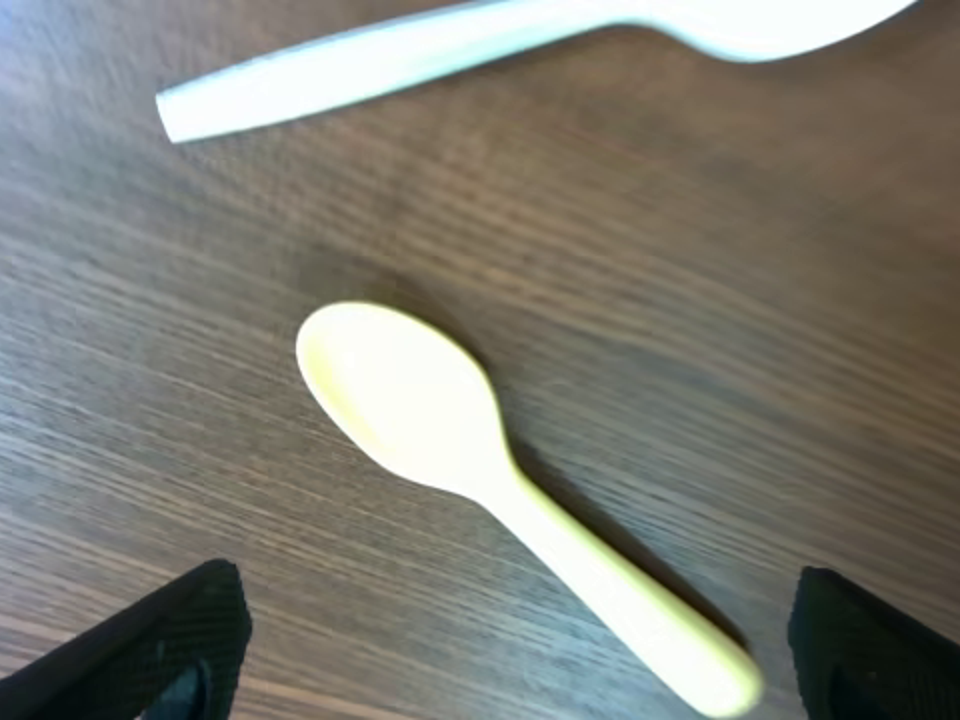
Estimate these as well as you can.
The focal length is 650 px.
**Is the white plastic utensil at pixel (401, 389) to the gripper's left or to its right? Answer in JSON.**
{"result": "left"}

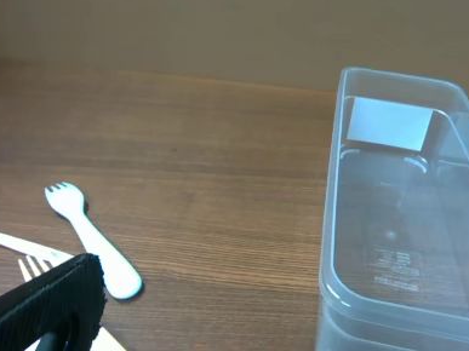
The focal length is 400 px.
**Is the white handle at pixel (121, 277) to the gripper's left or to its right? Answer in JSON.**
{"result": "left"}

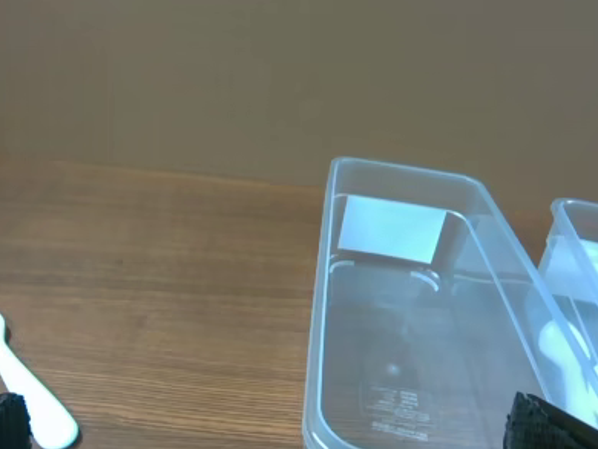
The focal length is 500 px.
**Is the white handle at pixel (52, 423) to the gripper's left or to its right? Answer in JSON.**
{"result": "left"}

